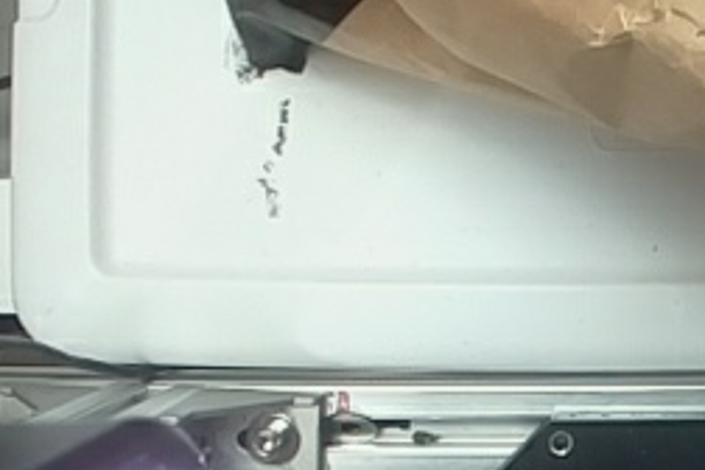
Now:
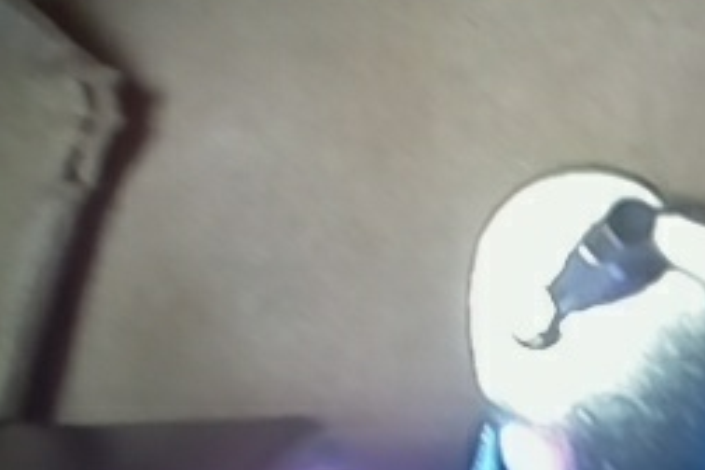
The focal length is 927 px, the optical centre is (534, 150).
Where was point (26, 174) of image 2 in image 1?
out of view
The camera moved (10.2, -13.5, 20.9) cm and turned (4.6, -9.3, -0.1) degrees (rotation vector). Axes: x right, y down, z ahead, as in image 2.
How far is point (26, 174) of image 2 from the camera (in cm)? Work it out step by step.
In image 1: out of view, so can't triangulate
Depth by eye: about 8.6 cm
